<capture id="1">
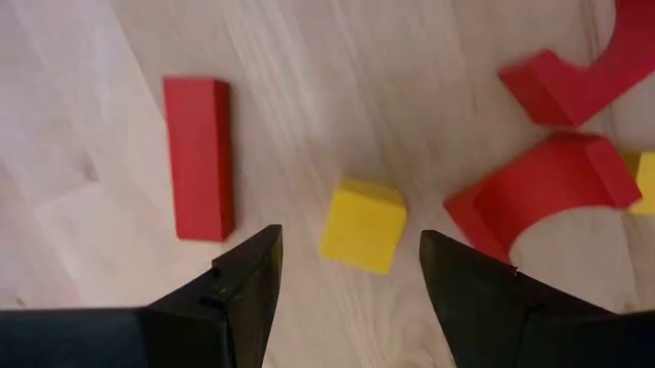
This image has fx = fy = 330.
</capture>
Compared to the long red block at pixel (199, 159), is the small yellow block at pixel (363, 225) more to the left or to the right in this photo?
Right
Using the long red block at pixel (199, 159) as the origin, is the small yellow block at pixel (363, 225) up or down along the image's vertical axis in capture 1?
Down
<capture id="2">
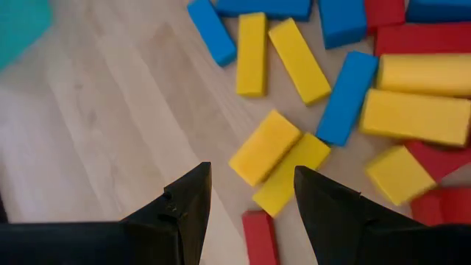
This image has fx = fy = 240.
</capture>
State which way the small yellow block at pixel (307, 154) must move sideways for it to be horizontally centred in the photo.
Left
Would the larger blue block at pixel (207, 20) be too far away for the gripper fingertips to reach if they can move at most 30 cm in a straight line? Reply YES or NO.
NO
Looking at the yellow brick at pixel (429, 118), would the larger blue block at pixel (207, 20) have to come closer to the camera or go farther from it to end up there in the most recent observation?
Closer
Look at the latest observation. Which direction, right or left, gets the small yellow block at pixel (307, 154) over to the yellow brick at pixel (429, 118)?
Right
